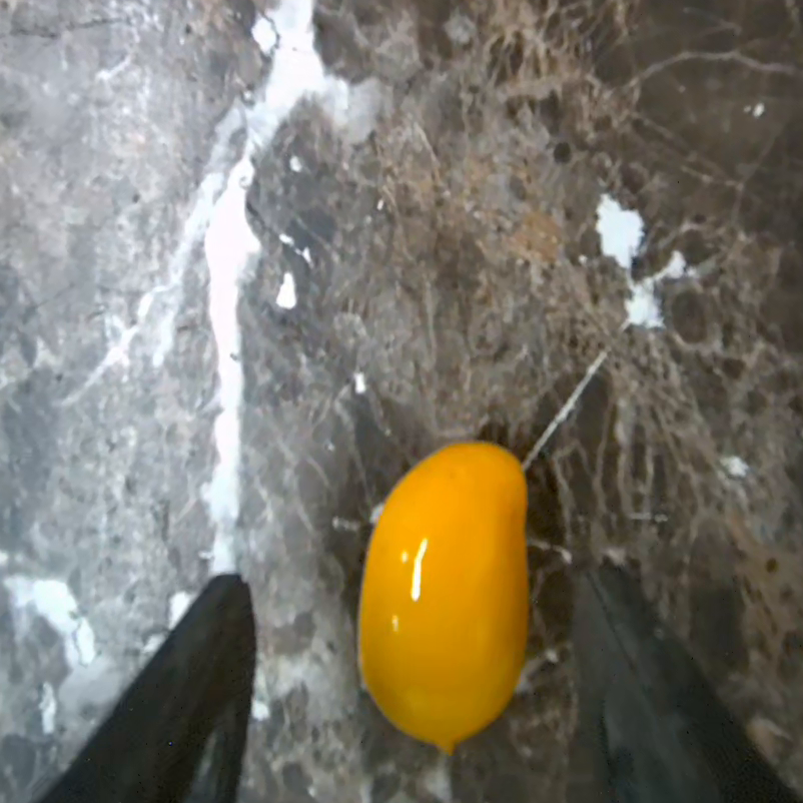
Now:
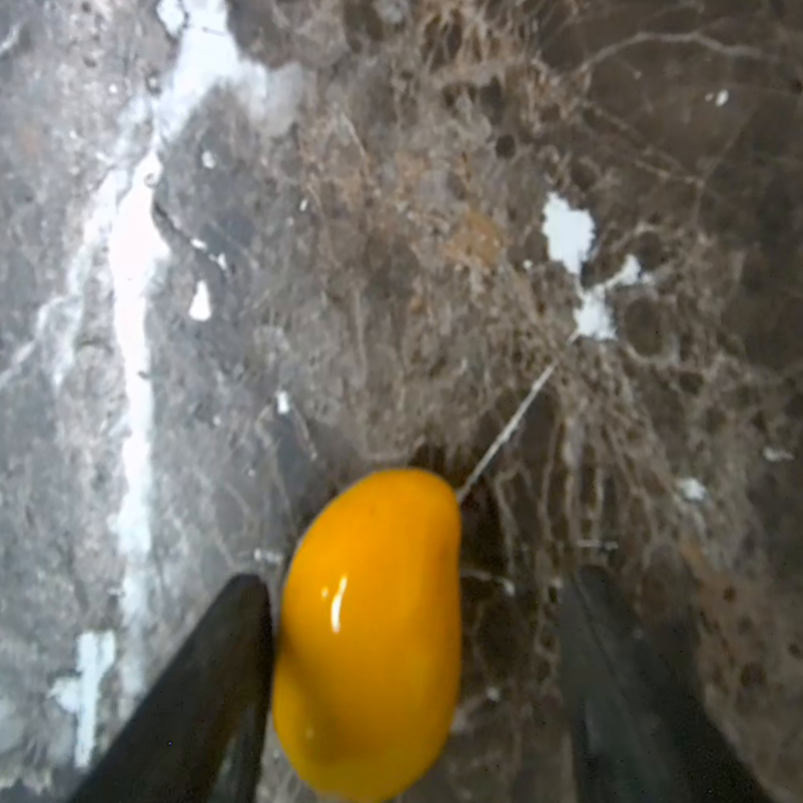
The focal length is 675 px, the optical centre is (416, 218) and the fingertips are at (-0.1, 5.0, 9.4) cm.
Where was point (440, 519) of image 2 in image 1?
[509, 487]
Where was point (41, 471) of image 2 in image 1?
[141, 443]
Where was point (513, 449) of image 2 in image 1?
[569, 427]
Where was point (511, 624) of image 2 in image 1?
[569, 590]
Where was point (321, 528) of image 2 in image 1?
[402, 494]
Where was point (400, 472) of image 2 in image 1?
[471, 444]
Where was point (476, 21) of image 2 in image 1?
[535, 41]
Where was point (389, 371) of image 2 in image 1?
[457, 355]
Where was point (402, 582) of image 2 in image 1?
[476, 546]
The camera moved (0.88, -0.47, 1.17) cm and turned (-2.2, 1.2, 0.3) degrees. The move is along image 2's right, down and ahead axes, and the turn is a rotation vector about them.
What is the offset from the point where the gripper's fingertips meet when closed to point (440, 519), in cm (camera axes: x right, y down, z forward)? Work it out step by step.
In image 1: (509, 487)
Lens distortion: small
Corrected for the turn = (509, 487) rotated by (2.2, -1.2, -0.3) degrees = (495, 456)
Parallax in y = 456 - 519 = -63 px
Pixels from centre = 456 - 218 = 238 px
Depth = (focal length * move down - pixels from centre * move ahead) / parallax = (675 * (-0.47) - 238 * 1.17) / (-63) = (-317.25 - 278.46) / (-63) = -595.71 / (-63) = 9.5 cm
Right of the camera: about 0.3 cm
Down from the camera: about 3.9 cm
From the fingertips = (right, down, depth) - fingertips = (0.3, 3.9, 9.5) - (-0.1, 5.0, 9.4) = (0.4, -1.1, 0.1) cm
Between the fingers? yes
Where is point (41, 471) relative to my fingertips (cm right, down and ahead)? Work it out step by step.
In image 1: (141, 443)
Lens distortion: small
Corrected for the turn = (141, 443) rotated by (2.2, -1.2, -0.3) degrees = (129, 418)
Parallax in x = 129 - 41 = 88 px
Pixels from centre = 129 - 416 = -287 px
Depth = (focal length * move right - pixels from centre * move ahead) / parallax = (675 * 0.88 - (-287) * 1.17) / 88 = (594 - (-335.79)) / 88 = 929.79 / 88 = 10.6 cm
Right of the camera: about -5.9 cm
Down from the camera: about 3.7 cm
From the fingertips = (right, down, depth) - fingertips = (-5.9, 3.7, 10.6) - (-0.1, 5.0, 9.4) = (-5.8, -1.3, 1.2) cm
Between the fingers? no
